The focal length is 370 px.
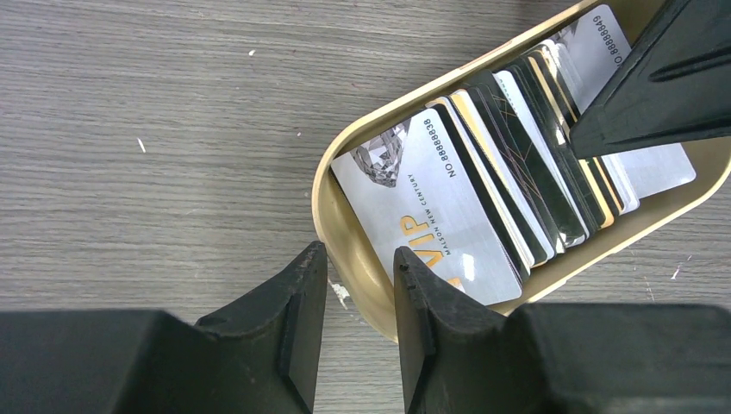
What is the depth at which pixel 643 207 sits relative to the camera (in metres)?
0.17

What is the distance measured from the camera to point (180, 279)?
18.3 cm

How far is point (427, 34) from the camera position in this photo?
190 millimetres

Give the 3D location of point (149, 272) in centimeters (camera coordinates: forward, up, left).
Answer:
(18.2, -3.1, 10.6)

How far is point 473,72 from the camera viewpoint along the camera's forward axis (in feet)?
0.52

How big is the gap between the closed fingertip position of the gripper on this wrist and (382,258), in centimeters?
2.2

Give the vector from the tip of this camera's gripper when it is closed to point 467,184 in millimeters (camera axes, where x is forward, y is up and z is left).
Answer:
(9, 29, -46)

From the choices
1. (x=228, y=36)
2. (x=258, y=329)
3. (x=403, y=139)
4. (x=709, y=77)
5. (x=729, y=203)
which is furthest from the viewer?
(x=729, y=203)

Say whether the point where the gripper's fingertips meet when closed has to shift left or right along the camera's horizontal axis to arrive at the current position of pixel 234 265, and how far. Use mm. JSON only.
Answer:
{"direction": "left", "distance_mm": 63}

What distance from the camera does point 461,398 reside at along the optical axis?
55 millimetres

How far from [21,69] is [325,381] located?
0.21 metres

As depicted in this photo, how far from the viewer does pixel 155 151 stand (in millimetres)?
179

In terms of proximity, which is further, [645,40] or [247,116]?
[247,116]

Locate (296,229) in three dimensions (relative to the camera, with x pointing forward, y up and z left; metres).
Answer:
(0.188, -0.010, 0.035)

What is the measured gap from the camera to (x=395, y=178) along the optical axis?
162 mm

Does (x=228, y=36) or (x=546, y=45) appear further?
(x=228, y=36)

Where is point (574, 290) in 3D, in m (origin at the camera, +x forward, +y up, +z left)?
(0.205, -0.045, -0.116)

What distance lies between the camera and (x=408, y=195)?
0.16 meters

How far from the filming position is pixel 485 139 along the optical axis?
0.519 ft

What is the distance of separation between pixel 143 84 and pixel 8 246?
0.10 meters

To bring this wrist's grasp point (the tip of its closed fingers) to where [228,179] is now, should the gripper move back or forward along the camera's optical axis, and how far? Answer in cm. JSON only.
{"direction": "forward", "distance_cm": 3.4}

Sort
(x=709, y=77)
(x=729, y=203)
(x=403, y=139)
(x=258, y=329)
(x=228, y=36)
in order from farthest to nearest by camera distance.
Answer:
(x=729, y=203) → (x=228, y=36) → (x=403, y=139) → (x=709, y=77) → (x=258, y=329)

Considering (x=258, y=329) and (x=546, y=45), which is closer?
(x=258, y=329)

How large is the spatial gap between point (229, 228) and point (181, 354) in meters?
0.15

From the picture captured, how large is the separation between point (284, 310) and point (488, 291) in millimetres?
107

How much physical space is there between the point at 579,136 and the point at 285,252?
14.0cm

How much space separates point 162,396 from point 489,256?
0.14 metres
